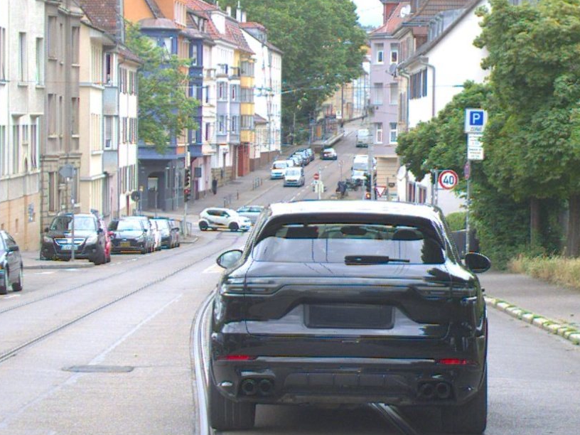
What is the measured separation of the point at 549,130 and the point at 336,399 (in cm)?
3328

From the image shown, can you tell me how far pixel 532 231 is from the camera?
67.7 metres

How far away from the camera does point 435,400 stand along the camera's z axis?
640 inches

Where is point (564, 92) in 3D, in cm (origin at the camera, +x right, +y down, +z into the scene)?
(553, -252, 4907)

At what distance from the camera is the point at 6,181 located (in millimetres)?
79155

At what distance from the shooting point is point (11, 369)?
24.8 metres

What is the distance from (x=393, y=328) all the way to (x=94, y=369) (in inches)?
390

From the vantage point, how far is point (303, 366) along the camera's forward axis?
52.8 ft

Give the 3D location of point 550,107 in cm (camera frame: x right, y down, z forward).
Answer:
(525, -221, 4910)

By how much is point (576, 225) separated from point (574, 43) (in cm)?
1857

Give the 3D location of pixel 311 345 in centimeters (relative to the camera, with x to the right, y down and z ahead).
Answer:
(14, 85, 1618)

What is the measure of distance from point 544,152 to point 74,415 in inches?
1224

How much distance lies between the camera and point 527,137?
5096cm

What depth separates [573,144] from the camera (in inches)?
1898

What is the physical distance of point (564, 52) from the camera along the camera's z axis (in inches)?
1914

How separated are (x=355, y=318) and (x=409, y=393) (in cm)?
61

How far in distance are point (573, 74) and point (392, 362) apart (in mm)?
33270

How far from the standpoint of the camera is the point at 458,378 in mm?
16104
